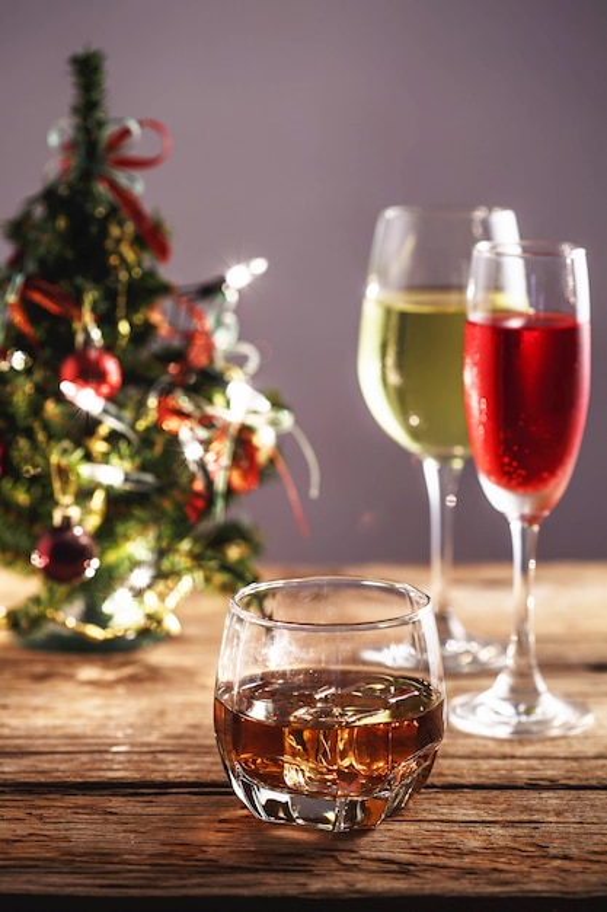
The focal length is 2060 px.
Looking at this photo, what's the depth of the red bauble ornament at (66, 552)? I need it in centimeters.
It's about 93.8 cm away.
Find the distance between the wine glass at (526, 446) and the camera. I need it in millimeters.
I'd say 867 mm.
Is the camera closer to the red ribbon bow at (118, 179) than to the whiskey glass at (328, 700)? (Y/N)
N
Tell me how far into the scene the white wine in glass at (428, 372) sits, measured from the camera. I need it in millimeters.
It's 989 mm away.
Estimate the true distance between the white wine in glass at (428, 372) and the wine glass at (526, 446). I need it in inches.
Estimated: 5.2 in.
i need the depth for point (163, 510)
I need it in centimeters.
Around 98.9 cm.
